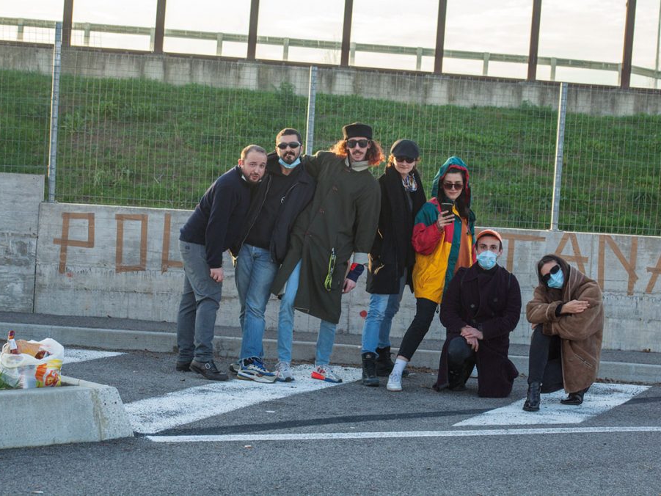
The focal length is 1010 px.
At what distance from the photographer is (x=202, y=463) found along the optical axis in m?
5.32

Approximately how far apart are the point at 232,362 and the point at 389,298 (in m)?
1.76

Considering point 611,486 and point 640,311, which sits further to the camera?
point 640,311

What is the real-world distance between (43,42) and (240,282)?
5314mm

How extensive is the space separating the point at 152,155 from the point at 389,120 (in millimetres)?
2886

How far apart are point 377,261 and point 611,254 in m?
3.88

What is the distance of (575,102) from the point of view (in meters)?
12.1

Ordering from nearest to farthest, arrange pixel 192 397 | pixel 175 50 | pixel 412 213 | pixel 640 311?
pixel 192 397, pixel 412 213, pixel 640 311, pixel 175 50

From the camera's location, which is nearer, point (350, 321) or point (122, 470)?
point (122, 470)

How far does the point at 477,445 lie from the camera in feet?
20.0

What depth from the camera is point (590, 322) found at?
777 centimetres

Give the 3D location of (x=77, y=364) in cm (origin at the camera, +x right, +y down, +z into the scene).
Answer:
(-214, 99, 861)

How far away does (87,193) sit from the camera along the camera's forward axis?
11.5 metres

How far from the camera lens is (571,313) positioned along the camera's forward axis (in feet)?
25.5

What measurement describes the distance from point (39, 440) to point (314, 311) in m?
3.16

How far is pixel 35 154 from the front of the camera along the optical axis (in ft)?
38.3

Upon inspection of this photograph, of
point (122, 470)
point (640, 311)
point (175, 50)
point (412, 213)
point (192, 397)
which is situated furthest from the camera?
point (175, 50)

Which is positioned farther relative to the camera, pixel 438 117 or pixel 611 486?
pixel 438 117

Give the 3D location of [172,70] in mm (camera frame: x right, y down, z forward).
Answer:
(-2203, -2463, 14108)

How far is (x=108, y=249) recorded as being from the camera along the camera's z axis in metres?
11.3

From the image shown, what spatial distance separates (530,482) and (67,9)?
17.6 m

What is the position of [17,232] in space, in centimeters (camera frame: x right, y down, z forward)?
(-346, -17, 1126)

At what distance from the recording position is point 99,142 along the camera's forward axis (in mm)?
11902
